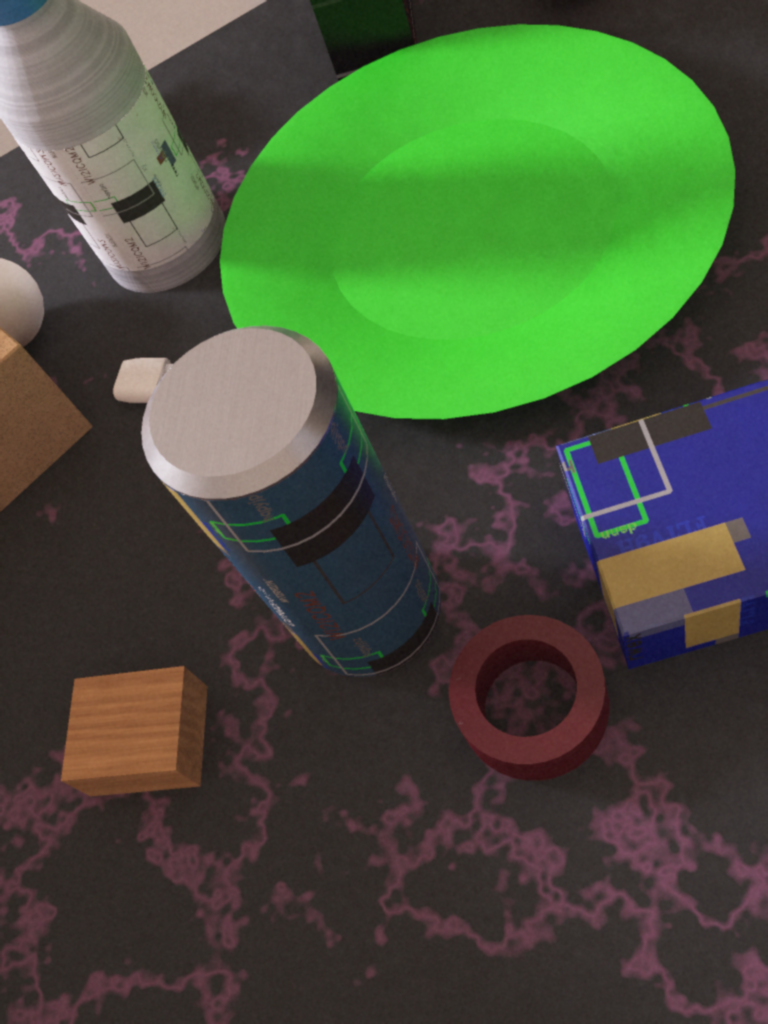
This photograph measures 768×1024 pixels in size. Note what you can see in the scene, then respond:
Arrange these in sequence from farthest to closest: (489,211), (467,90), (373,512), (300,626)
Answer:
(467,90), (489,211), (300,626), (373,512)

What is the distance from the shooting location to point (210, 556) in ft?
1.354

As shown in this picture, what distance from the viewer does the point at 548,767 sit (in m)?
0.328

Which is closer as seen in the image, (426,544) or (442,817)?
(442,817)

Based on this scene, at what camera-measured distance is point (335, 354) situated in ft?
1.410

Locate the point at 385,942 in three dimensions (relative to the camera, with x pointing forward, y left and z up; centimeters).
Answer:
(32.8, 0.0, -13.2)

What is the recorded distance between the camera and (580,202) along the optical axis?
0.446 meters

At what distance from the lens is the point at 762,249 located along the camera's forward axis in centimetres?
41.6

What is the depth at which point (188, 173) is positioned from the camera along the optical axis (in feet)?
1.514

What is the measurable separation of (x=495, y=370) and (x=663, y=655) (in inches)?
4.97

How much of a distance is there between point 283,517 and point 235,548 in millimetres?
23

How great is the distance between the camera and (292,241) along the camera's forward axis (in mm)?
470

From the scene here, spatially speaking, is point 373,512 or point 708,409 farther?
point 708,409

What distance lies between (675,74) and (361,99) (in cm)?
14.1

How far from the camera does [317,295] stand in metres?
0.454

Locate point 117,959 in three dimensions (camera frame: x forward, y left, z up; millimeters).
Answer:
(346, 86, -145)

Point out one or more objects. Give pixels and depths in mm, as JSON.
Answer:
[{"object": "plate", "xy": [482, 217], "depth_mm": 456}, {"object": "plug", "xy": [139, 378], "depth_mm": 455}]

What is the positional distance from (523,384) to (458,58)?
190 millimetres
